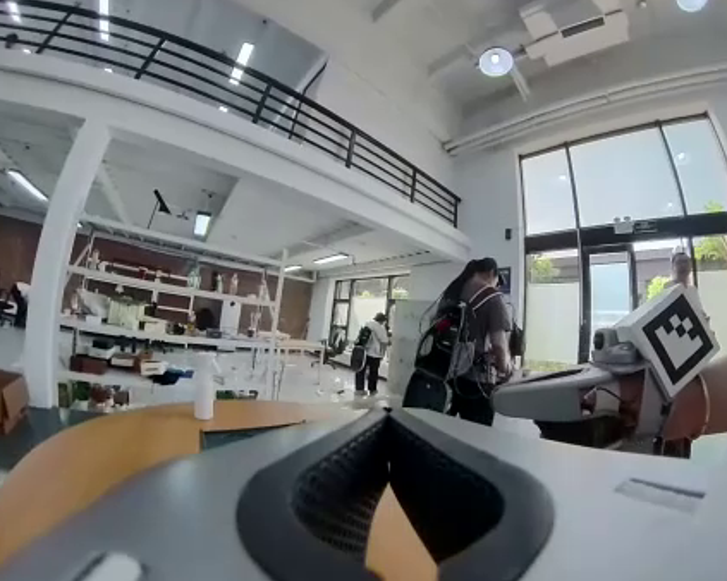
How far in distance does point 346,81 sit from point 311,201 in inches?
86.02

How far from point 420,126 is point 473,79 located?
4.651ft

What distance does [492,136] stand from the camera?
387.2cm

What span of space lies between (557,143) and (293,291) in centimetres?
650.5

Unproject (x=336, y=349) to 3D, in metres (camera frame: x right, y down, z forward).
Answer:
(-0.633, 1.348, 5.841)

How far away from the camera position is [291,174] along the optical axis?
2.488m

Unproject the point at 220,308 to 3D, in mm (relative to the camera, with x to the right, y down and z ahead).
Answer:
(-3714, 475, 6400)

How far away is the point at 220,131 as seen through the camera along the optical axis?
201.2cm

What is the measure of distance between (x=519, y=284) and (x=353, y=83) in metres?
4.058

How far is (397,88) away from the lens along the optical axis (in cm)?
369.3

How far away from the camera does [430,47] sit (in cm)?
335.1

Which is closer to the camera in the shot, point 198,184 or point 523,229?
point 198,184

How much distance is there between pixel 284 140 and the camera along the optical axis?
233.4cm

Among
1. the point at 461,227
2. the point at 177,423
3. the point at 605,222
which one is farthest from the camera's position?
the point at 461,227

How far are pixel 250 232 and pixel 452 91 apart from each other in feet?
15.595

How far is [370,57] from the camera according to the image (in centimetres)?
331.2

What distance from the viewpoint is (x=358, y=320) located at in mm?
6131

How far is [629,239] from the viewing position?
8.426 feet

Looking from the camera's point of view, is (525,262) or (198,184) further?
(525,262)

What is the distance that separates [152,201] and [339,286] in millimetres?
4310

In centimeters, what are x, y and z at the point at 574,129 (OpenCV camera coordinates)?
(339.8, -265.1, 302.0)

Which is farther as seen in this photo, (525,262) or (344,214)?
(525,262)

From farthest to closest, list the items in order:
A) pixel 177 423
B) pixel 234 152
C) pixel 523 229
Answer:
pixel 523 229
pixel 234 152
pixel 177 423
